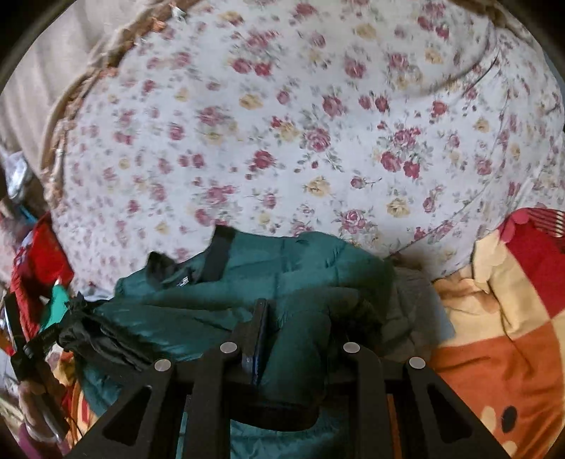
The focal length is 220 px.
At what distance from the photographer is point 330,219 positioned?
0.256m

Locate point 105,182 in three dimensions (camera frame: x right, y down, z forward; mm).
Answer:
(-372, -141, 323)

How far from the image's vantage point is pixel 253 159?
0.263 meters

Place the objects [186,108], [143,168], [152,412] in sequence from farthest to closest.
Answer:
[143,168]
[186,108]
[152,412]

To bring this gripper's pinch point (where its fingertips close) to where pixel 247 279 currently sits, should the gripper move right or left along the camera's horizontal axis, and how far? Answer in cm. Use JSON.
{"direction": "left", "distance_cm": 3.8}

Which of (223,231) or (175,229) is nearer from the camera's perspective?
(223,231)

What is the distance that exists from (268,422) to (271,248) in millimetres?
195

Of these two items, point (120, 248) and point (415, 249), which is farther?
point (120, 248)

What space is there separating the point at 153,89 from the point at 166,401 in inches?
15.26

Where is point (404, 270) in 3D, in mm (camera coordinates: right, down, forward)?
(140, 24, 227)

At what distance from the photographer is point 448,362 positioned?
0.174 meters

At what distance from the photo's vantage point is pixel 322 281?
7.14 inches

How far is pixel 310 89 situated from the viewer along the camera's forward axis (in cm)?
21.6

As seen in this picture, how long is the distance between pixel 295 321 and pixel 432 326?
0.175 m

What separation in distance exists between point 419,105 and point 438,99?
0.036 metres

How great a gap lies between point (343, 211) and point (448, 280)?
0.589 ft

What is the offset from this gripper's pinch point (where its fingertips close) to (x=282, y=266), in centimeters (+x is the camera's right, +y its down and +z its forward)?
(-0.4, -1.9, 10.1)

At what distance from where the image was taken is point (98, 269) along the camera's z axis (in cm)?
43.9

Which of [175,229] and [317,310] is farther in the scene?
[175,229]

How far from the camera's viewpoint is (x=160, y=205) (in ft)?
1.026

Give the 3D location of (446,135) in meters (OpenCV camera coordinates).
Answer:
(0.207, -0.147, 0.192)

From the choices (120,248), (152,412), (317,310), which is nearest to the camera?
(152,412)

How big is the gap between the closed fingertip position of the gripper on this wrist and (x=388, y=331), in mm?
128

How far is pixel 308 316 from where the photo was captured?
3.76 inches

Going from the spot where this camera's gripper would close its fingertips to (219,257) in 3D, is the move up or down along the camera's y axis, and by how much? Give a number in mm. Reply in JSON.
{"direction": "up", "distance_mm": 28}

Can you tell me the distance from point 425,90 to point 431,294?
0.264 meters

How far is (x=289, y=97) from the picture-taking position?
0.224 m
